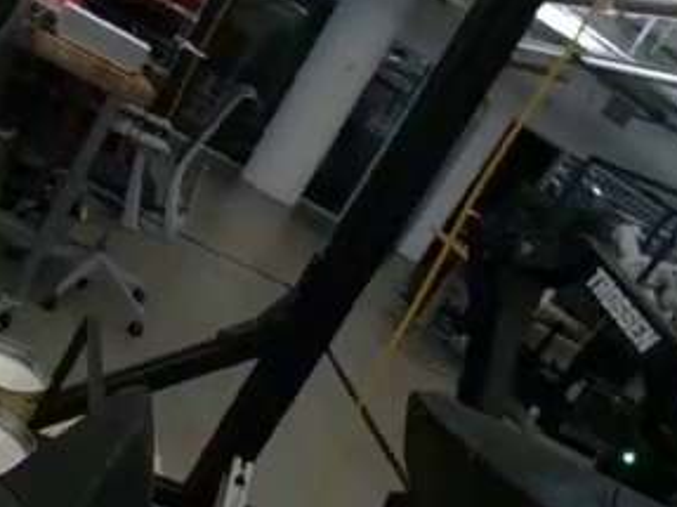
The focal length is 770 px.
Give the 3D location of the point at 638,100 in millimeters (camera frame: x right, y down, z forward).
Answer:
(2000, -1032, 5601)

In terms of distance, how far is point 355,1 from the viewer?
5.51m

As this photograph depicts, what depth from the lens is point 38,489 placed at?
69mm

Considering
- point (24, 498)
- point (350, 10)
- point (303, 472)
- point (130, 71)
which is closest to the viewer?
point (24, 498)

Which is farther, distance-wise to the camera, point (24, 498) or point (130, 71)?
point (130, 71)

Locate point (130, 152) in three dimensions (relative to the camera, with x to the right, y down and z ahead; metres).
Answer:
(-0.870, -0.426, 3.142)

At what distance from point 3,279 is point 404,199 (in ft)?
8.75

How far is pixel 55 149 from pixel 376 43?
301.9 centimetres

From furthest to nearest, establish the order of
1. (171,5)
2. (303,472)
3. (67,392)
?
1. (171,5)
2. (303,472)
3. (67,392)

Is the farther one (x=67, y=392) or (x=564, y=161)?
(x=564, y=161)

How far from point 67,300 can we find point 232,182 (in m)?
2.77

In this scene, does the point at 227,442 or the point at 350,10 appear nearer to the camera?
the point at 227,442

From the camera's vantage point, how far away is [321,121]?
220.47 inches

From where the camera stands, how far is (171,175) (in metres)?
3.30

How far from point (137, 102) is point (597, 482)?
257.8 centimetres

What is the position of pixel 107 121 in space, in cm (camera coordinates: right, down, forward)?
(-81.6, -46.8, 263.9)

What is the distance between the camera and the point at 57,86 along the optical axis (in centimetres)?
294.9

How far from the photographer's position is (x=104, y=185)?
317.2cm

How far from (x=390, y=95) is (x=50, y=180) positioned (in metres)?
3.13

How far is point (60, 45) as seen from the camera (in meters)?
2.32

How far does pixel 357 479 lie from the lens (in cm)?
308.3

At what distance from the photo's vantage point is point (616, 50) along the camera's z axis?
553.3 centimetres

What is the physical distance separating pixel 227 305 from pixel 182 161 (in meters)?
0.91
